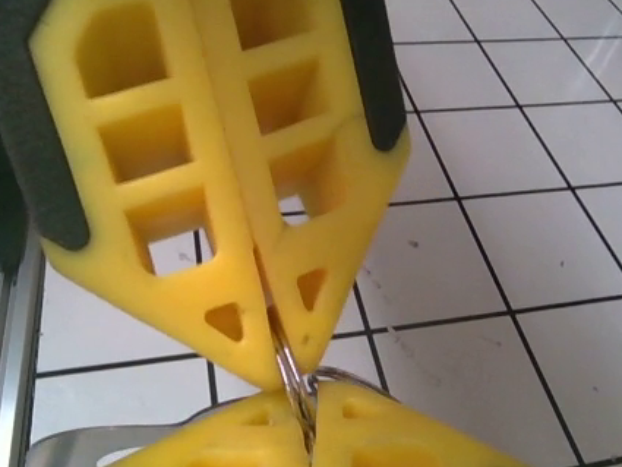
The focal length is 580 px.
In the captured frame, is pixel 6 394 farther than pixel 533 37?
No

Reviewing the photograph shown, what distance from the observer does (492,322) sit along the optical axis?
385 millimetres

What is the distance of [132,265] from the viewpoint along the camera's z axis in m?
0.073

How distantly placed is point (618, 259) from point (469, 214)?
0.113 m

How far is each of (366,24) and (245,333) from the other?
0.045m

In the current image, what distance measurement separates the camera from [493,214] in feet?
1.451

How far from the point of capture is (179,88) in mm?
70

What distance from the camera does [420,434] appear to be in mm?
74

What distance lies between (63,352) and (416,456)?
0.310 m

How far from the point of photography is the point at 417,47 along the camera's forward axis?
0.564 m

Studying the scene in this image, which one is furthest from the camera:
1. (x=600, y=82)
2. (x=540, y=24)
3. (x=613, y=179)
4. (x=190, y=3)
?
(x=540, y=24)

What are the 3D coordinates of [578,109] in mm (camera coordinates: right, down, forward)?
(248, -116, 535)

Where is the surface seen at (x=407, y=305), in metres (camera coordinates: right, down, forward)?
(0.063, 0.047, 0.385)

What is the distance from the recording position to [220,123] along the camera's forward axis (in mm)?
73

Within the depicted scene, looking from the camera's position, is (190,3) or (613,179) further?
(613,179)

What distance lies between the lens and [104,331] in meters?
0.347

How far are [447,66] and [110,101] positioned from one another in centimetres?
52.7

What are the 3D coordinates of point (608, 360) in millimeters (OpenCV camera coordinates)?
(190, 81, 378)

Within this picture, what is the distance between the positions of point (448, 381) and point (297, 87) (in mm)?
309

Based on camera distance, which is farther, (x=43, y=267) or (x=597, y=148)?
(x=597, y=148)

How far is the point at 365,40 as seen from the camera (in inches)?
3.02

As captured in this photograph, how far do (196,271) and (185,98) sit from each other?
2.2 cm

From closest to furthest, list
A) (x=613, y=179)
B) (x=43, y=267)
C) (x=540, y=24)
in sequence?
(x=43, y=267)
(x=613, y=179)
(x=540, y=24)
